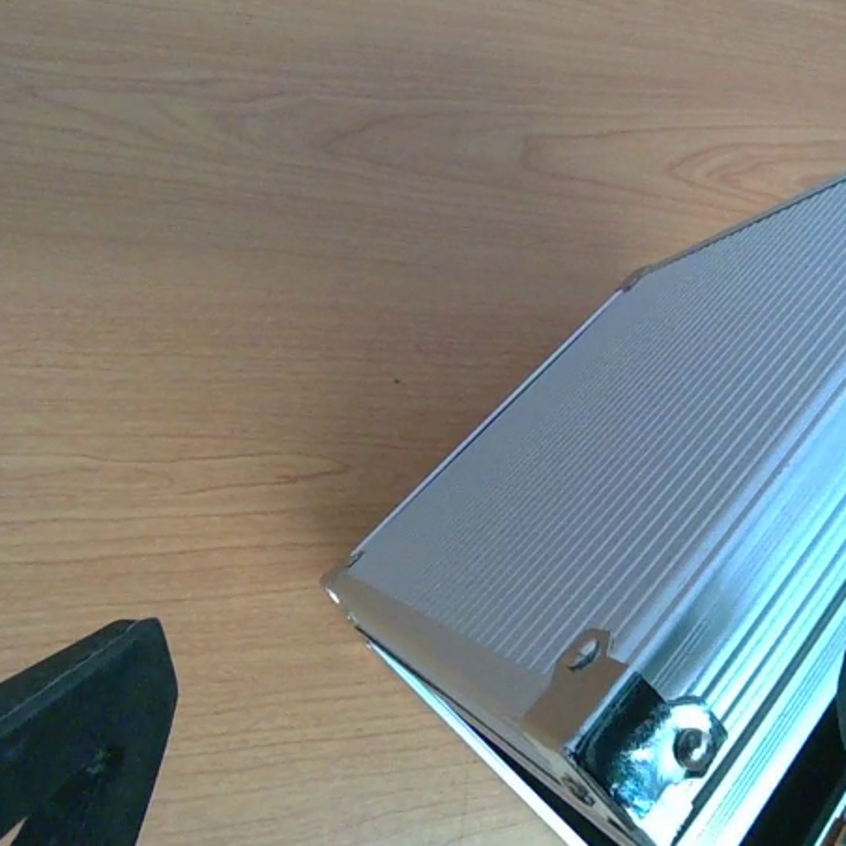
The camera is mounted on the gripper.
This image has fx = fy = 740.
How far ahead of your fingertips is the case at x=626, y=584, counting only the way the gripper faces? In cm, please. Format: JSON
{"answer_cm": 2.8}
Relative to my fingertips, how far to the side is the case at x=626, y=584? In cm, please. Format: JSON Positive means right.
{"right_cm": 2.1}
